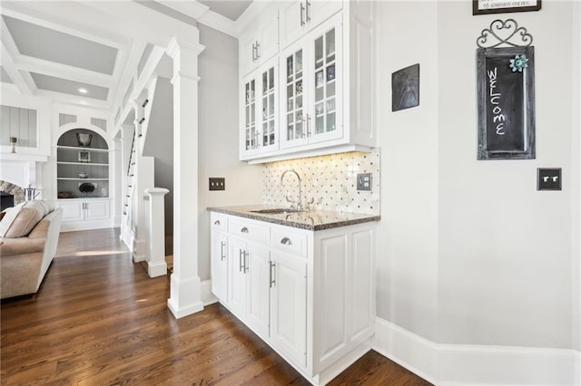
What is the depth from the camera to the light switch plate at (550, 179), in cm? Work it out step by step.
Opposite edges: (536, 179), (561, 179)
Real size across the view ≈ 13.7 cm
Size in the image = 561 − 536 = 25 px
Focal length ≈ 250 px
Depth = focal length × real size / size in the image = 250 × 13.7 / 25 = 137.0 cm
